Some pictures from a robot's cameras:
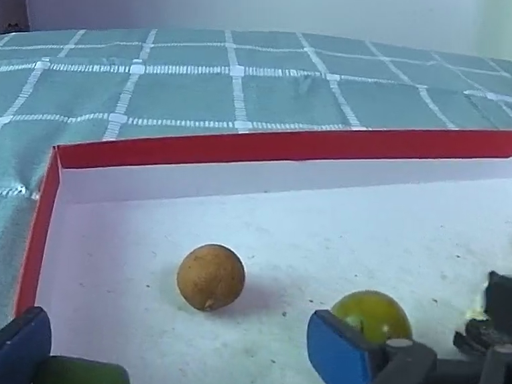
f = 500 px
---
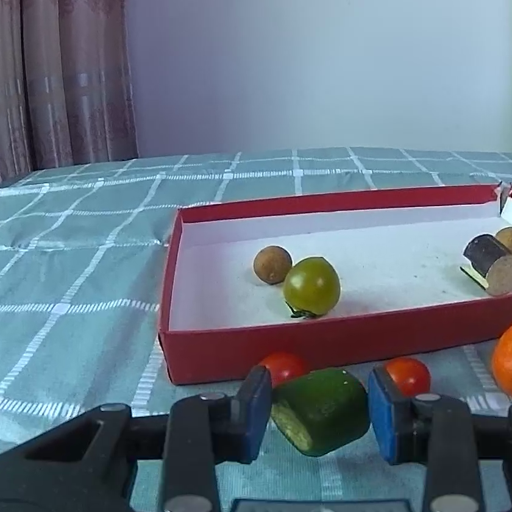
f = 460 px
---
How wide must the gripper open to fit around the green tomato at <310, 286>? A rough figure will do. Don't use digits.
four centimetres
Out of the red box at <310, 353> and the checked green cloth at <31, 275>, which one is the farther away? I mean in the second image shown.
the checked green cloth
